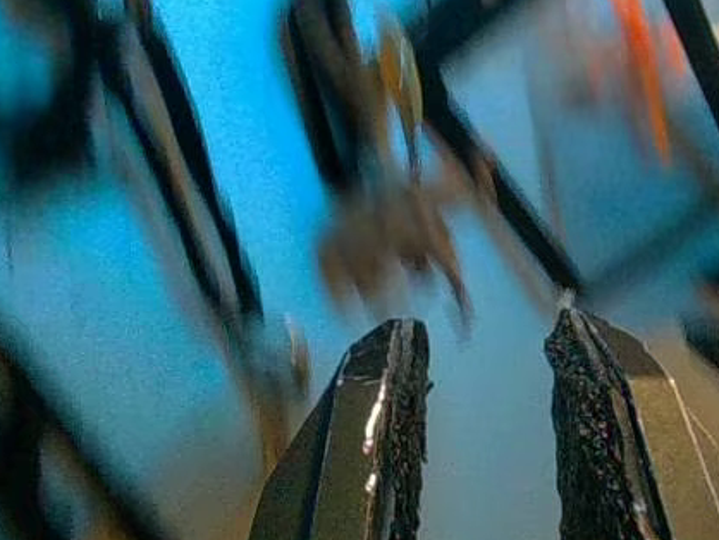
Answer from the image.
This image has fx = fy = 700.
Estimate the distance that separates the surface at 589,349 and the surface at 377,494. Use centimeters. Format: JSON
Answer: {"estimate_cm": 3.5}
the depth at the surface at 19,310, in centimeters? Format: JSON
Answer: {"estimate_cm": 10.7}
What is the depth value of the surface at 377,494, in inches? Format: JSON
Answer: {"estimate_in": 2.9}
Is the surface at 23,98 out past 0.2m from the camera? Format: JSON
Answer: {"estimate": false}
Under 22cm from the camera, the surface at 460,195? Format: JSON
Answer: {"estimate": true}
